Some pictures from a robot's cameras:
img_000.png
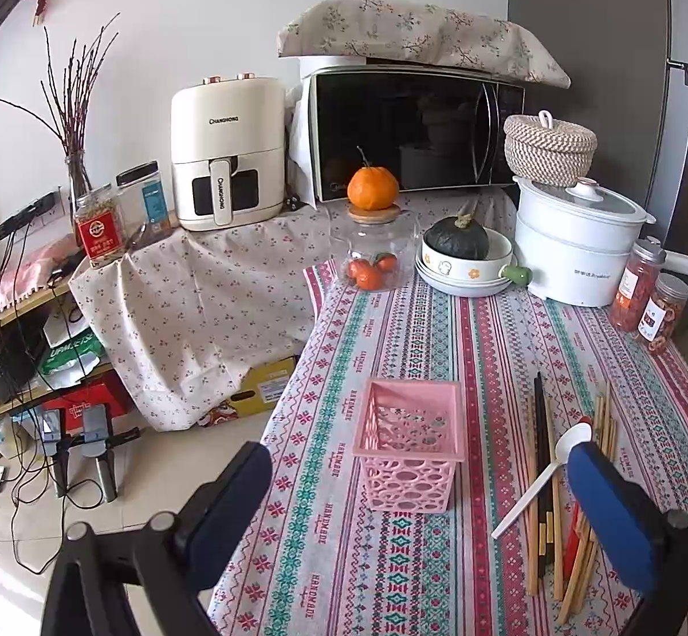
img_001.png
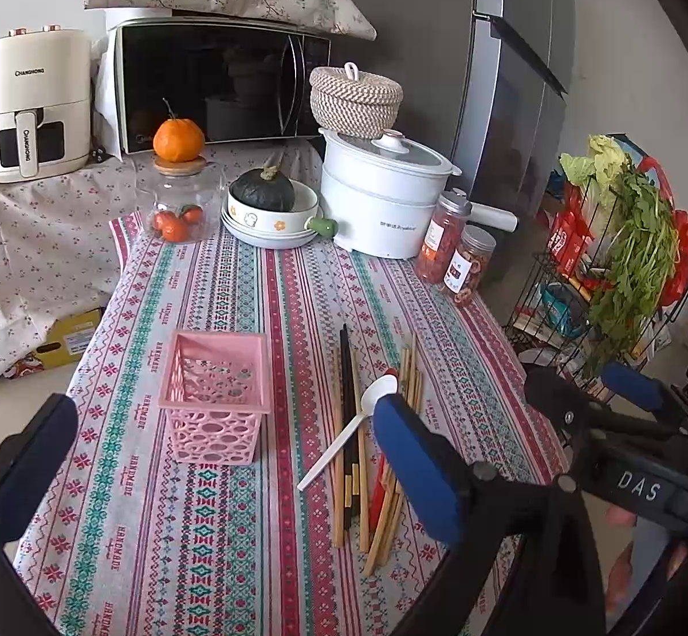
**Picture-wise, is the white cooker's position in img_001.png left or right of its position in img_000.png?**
left

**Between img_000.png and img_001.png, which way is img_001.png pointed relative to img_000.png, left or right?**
right

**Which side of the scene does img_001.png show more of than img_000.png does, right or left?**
right

